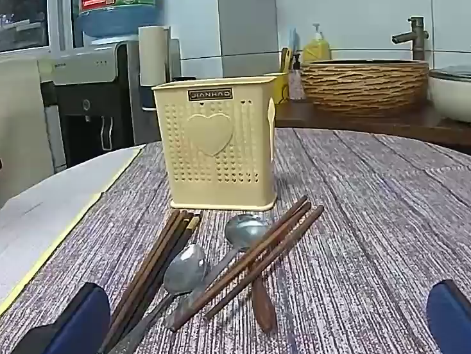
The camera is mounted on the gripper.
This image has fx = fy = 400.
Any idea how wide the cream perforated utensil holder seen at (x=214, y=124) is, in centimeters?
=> 13.3 centimeters
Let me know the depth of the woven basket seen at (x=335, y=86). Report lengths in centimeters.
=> 99.4 centimeters
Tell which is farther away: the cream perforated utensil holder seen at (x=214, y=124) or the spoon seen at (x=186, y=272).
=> The cream perforated utensil holder
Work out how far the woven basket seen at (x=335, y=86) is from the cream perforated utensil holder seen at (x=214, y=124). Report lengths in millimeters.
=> 621 millimeters
